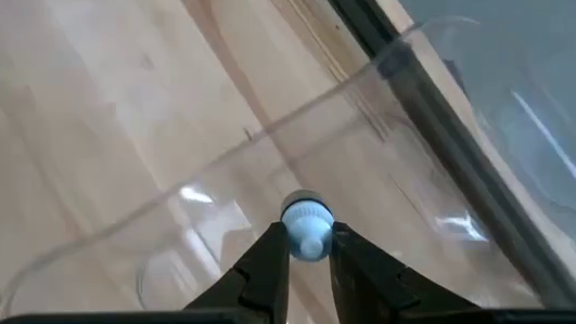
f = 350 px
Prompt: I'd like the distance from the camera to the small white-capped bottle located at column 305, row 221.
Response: 105 millimeters

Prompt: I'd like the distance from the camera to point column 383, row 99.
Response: 260 millimeters

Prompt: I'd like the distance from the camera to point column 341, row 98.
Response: 260 millimeters

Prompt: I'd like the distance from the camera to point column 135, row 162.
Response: 253 millimeters

